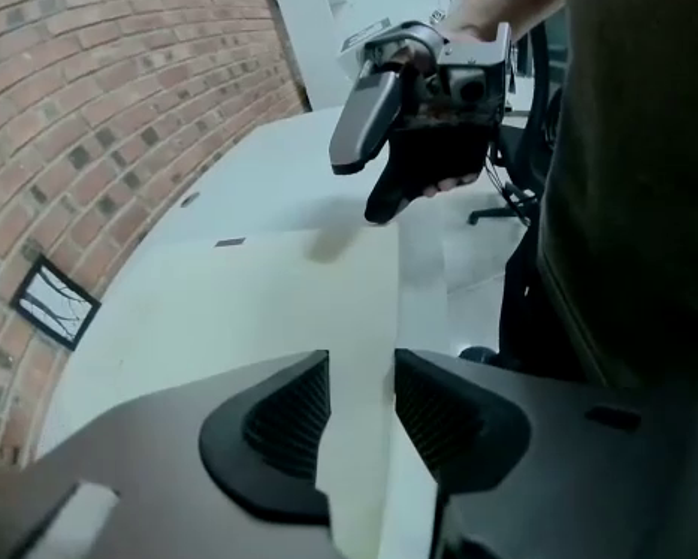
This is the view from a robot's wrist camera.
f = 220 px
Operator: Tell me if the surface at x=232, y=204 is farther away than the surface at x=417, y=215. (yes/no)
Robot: Yes.
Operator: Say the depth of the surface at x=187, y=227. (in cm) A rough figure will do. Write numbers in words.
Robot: Thirty-nine centimetres.
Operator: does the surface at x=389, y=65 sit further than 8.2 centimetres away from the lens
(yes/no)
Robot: Yes.
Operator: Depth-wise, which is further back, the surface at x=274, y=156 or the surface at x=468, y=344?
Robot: The surface at x=468, y=344.
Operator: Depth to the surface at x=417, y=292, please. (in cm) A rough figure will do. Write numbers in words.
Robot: Twenty-one centimetres.
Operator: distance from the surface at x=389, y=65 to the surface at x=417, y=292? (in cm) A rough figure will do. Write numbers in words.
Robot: Twenty centimetres.
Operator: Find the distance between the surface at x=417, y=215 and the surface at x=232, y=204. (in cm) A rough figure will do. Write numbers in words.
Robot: Thirty-four centimetres.
